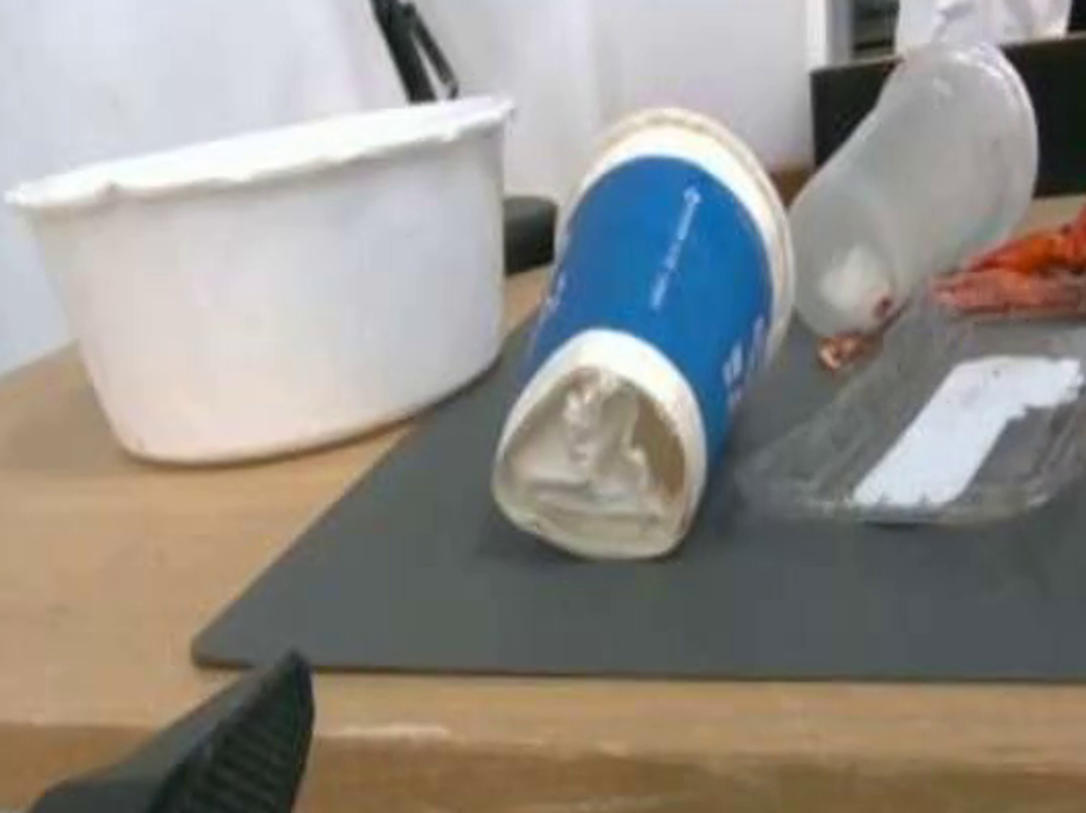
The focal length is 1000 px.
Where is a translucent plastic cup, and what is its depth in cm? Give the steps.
Location: (916, 183)
Opposite edges: (814, 333), (1015, 69)
Size in the image = sqrt((1015 - 814)**2 + (333 - 69)**2) = 332 px
True size ~ 15.7 cm
Distance from the camera = focal length * true size / size in the image = 1000 * 15.7 / 332 = 47.3 cm
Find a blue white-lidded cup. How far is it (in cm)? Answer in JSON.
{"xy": [650, 357], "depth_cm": 28.5}
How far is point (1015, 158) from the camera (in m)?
0.497
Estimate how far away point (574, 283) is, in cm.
31.3
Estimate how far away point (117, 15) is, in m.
0.919
